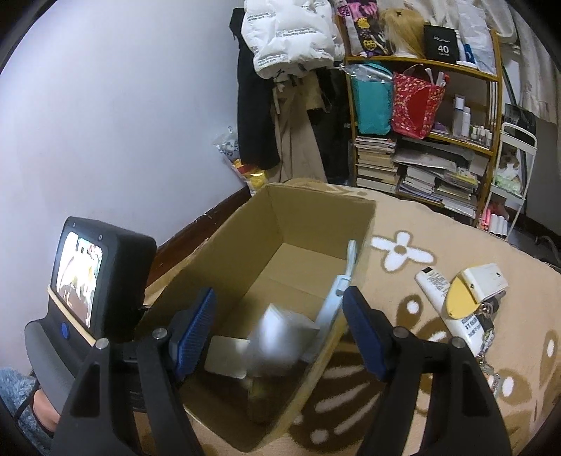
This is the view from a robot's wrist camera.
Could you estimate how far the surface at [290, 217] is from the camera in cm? about 29.0 centimetres
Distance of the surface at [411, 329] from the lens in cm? about 19.7 centimetres
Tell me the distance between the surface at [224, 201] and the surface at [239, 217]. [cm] about 103.2 centimetres
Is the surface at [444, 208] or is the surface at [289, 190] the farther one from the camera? the surface at [444, 208]
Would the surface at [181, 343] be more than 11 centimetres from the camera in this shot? no
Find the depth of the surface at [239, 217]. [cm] about 24.5 centimetres
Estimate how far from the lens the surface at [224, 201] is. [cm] about 122.4 centimetres
